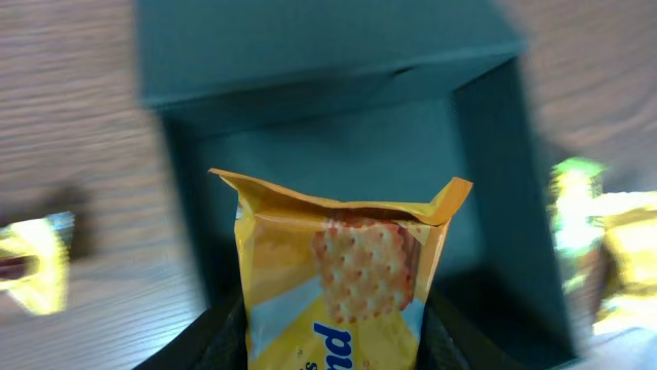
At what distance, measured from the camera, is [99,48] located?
0.696 feet

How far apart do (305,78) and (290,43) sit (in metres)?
0.02

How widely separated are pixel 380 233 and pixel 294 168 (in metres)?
0.16

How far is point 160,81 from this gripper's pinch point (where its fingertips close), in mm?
118

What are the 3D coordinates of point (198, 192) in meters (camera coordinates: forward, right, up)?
(0.217, -0.086, -0.005)

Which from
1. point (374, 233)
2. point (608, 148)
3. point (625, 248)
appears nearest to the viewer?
point (374, 233)

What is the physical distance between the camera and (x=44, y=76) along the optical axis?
205 mm

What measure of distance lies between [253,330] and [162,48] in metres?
0.14

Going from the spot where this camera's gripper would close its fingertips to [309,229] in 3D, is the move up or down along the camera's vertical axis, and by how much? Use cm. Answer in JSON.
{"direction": "up", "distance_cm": 2.3}

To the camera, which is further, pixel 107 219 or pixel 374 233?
pixel 107 219

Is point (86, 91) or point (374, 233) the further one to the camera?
point (86, 91)

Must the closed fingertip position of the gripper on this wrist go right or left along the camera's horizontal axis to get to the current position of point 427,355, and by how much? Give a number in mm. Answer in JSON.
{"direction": "right", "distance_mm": 24}

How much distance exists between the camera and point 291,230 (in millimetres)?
79

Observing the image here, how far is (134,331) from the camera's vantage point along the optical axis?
213 mm

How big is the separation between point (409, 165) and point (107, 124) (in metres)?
0.21

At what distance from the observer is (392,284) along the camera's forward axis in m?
0.08

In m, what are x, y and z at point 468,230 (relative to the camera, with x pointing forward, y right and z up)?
(0.260, 0.108, -0.035)

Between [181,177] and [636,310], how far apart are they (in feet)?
1.21

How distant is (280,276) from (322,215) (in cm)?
1.8

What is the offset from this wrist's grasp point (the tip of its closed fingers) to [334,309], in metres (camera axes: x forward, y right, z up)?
(-0.014, 0.002, 0.003)

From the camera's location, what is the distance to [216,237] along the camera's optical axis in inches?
8.75

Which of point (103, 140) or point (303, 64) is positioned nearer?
point (303, 64)

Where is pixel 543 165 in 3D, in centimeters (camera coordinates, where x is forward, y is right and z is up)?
(18.6, 12.0, 1.1)

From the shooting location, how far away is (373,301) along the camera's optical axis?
3.15 inches

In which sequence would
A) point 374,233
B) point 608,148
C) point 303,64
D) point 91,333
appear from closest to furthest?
1. point 374,233
2. point 303,64
3. point 91,333
4. point 608,148

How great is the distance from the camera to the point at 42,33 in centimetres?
20.6

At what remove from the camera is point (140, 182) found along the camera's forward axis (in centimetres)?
21.5
